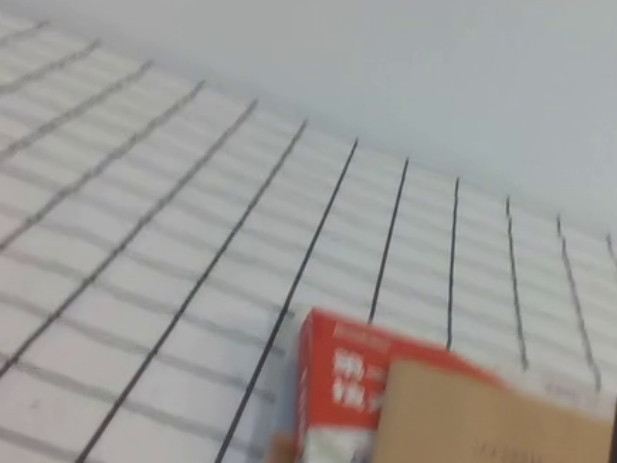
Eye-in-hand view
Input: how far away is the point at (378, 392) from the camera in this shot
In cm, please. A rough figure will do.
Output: roughly 38 cm
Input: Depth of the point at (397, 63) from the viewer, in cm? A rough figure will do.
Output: roughly 72 cm
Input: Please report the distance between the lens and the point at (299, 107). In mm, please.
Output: roughly 752 mm
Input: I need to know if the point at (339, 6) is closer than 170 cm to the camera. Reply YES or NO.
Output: YES
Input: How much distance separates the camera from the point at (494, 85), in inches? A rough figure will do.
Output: roughly 28 in
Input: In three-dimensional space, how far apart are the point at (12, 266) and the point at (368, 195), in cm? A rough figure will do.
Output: roughly 30 cm
